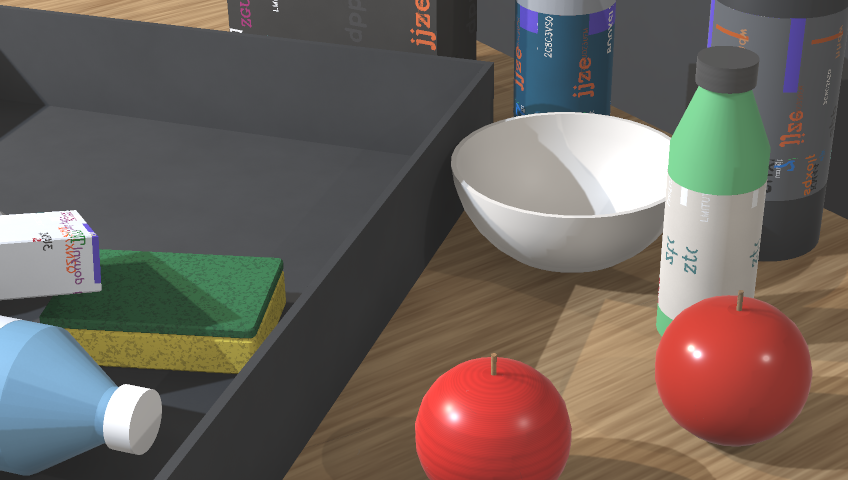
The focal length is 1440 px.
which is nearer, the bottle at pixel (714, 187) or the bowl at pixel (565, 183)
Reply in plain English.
Going with the bottle.
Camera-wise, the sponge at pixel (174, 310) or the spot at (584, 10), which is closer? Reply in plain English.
The sponge at pixel (174, 310) sits closer.
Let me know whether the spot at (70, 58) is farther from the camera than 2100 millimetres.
No
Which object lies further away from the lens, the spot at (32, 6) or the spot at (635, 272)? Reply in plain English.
The more distant is the spot at (32, 6).
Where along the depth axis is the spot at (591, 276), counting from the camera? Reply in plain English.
Close to 833 millimetres.
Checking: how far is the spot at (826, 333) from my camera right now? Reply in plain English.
Around 777 millimetres.
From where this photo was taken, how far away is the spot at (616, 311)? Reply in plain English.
It's roughly 799 millimetres from the lens.
